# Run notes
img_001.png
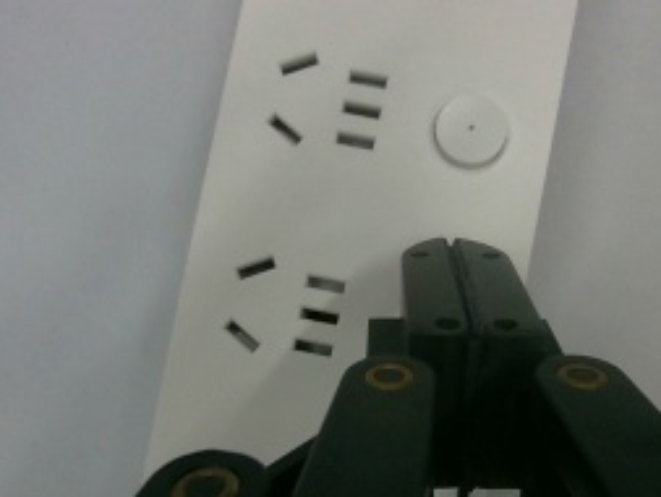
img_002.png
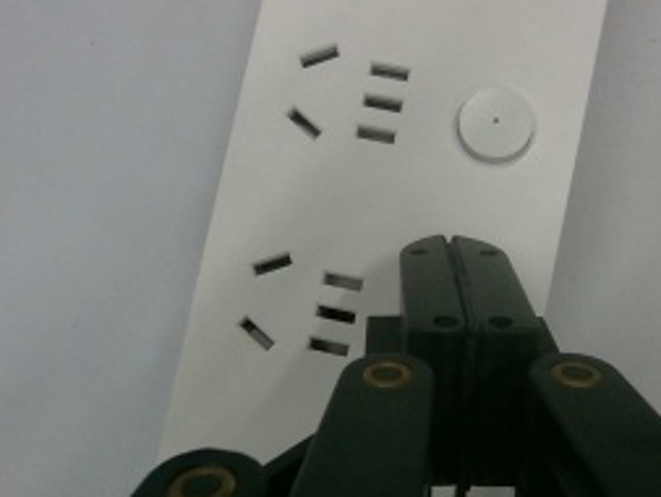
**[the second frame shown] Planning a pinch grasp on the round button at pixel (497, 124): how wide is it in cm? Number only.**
1.5

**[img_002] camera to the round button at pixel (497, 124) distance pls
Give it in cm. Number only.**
11.2

